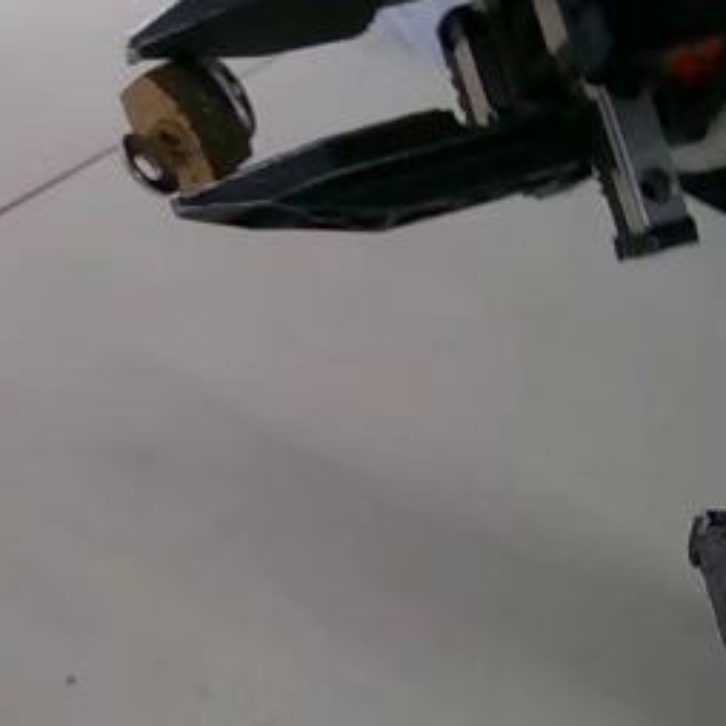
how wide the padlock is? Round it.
1 inch.
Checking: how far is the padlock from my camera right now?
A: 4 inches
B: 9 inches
B
